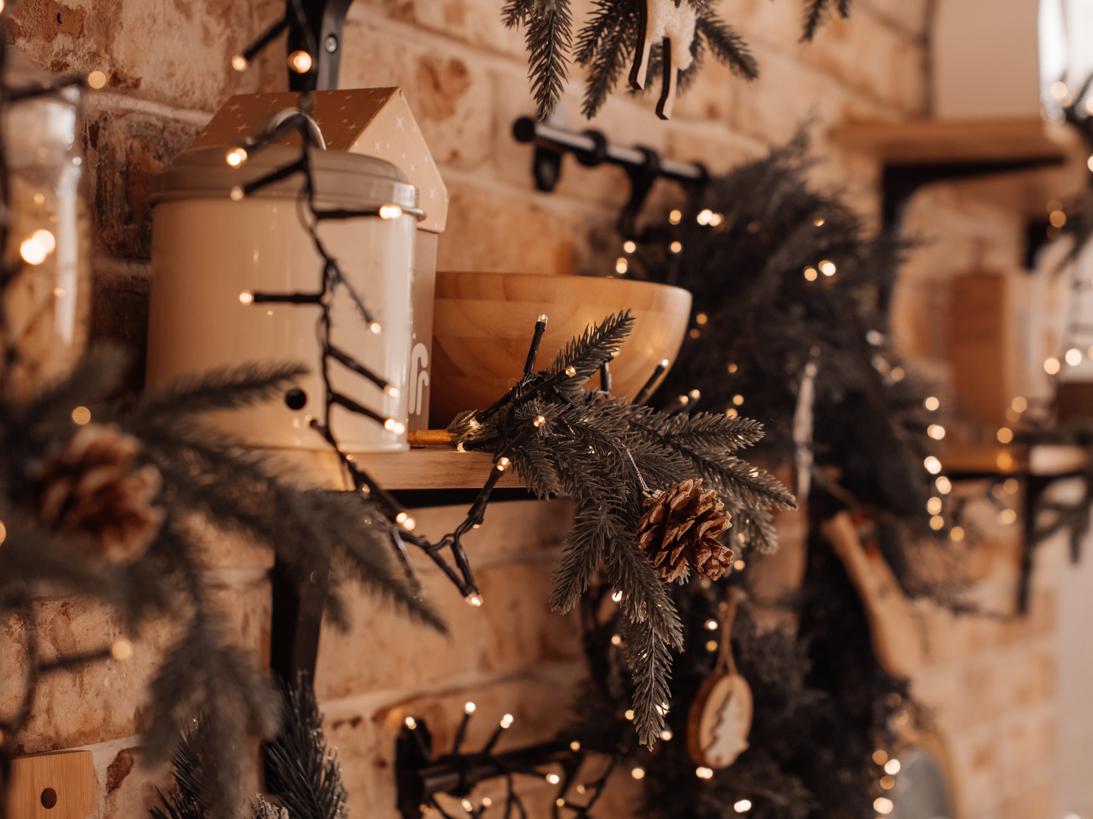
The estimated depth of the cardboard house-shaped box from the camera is 1.088 metres.
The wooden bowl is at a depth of 1.156 metres.
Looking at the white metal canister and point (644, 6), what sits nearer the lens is the white metal canister.
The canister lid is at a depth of 0.957 metres.
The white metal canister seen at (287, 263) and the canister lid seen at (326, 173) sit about 0.060 metres from each other.
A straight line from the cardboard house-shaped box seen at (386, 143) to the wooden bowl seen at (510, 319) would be 0.156 metres long.
